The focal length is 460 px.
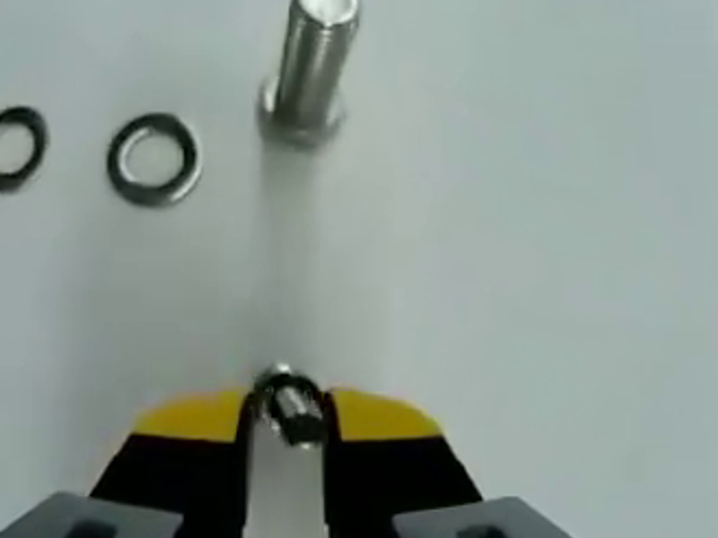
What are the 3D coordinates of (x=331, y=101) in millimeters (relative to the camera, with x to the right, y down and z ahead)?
(-8, -57, 151)

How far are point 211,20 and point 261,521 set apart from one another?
0.193 metres

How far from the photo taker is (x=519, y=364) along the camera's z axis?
0.566ft

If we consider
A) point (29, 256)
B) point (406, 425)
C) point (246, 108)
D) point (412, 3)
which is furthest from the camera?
point (412, 3)

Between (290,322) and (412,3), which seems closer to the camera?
(290,322)

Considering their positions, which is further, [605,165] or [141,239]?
[605,165]

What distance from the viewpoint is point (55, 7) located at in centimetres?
14.5

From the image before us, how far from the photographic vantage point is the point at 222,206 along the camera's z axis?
0.503ft

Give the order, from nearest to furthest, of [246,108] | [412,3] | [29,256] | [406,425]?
[406,425] → [29,256] → [246,108] → [412,3]

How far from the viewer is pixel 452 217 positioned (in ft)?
0.569

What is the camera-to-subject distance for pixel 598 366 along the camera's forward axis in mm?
182

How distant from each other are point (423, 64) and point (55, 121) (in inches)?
5.99

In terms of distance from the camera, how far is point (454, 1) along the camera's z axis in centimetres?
19.2

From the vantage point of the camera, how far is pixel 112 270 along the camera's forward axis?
0.141 meters

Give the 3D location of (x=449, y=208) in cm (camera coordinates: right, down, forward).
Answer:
(3.5, -2.2, 17.4)

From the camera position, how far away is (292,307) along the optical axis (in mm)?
155

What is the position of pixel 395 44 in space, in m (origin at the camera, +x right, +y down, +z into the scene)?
(0.018, -0.093, 0.180)

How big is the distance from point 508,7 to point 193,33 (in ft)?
0.511

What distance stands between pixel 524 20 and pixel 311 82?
141 millimetres

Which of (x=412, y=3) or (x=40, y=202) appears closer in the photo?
(x=40, y=202)

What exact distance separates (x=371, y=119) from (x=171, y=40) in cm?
8.6

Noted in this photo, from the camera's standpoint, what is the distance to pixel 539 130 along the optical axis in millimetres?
191

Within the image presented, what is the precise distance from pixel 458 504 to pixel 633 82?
0.803 ft
